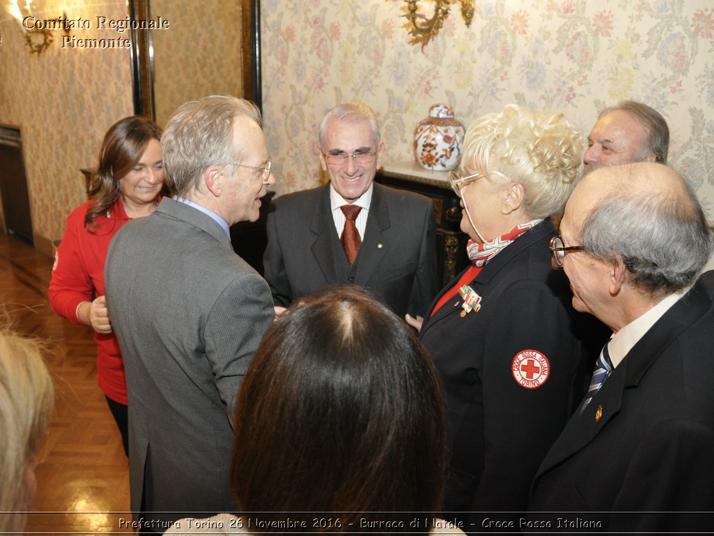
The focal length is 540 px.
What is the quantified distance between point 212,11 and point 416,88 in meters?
2.21

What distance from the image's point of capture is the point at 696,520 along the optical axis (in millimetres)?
1073

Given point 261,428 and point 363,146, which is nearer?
point 261,428

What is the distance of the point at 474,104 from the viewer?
353cm

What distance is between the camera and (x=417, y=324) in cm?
239

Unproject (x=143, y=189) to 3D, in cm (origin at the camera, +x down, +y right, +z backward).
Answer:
(-35, -96, -243)

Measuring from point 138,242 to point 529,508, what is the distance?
1296 millimetres

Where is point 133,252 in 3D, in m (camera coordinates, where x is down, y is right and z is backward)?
(-0.04, -0.63, -1.52)

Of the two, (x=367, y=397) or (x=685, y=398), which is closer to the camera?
(x=367, y=397)

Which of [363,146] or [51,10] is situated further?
[51,10]

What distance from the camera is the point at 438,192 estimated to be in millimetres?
3192

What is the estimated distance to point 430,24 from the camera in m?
3.69

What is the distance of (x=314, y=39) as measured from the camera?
4495mm

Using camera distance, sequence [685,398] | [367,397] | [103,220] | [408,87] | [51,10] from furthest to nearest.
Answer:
[51,10] → [408,87] → [103,220] → [685,398] → [367,397]

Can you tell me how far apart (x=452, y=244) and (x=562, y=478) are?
199 centimetres

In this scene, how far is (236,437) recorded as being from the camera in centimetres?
89

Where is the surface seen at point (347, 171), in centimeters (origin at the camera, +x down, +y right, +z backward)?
(-44, -4, -248)

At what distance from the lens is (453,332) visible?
1688 mm

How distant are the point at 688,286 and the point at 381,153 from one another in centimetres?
166

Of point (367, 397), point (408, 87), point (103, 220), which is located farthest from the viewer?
point (408, 87)

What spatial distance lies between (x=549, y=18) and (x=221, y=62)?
3.10 meters

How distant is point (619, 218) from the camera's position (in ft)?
4.03

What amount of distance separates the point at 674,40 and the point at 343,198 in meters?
1.82
